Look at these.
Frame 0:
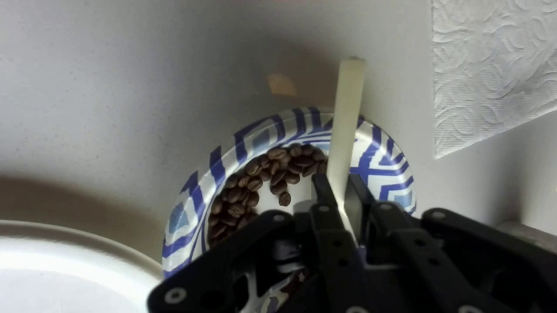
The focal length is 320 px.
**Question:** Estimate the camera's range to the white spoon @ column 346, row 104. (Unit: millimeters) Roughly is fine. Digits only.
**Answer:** 149

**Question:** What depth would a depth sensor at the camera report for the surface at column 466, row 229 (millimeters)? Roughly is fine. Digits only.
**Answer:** 111

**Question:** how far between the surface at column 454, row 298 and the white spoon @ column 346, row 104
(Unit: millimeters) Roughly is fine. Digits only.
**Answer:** 95

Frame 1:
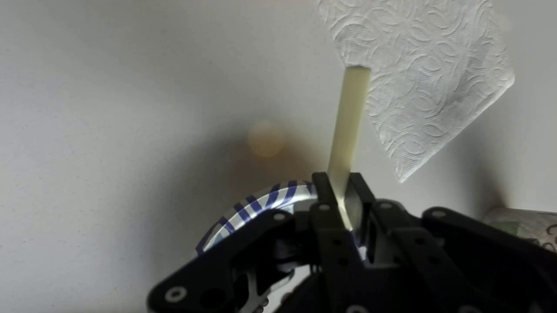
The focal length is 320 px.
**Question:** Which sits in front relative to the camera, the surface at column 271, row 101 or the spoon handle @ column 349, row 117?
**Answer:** spoon handle @ column 349, row 117

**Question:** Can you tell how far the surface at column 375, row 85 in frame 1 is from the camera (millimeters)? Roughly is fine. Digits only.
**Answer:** 257

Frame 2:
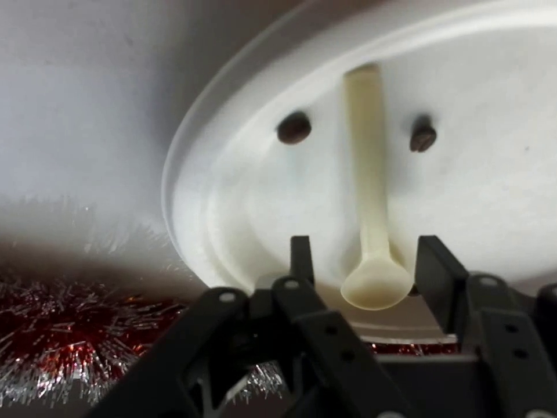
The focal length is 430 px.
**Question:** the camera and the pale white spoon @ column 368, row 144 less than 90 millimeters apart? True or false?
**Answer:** false

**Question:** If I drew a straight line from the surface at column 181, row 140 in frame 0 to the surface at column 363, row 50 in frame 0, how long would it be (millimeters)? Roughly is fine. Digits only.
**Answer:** 119

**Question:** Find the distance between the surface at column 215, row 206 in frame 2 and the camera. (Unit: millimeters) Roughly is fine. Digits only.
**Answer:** 152

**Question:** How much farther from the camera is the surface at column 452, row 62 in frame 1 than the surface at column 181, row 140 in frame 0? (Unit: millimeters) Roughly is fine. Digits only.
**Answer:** 122

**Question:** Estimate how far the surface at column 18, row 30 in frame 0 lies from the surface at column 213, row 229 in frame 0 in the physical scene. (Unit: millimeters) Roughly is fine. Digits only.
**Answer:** 125

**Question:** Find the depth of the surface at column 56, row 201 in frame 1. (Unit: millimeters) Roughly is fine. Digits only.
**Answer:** 174

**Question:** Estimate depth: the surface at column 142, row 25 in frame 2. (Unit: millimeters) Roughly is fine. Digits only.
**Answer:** 117

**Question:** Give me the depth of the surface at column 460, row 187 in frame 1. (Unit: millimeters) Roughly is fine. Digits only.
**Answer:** 307

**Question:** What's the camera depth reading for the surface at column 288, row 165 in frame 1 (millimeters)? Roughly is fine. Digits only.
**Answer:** 230

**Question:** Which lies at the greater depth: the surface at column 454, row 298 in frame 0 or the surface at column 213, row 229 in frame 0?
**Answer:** surface at column 213, row 229 in frame 0

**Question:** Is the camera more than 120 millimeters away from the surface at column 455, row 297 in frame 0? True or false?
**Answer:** false

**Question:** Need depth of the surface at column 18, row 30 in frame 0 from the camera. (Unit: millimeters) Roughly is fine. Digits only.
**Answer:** 132

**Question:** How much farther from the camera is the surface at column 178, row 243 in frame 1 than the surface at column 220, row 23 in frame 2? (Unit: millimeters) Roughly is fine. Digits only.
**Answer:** 88

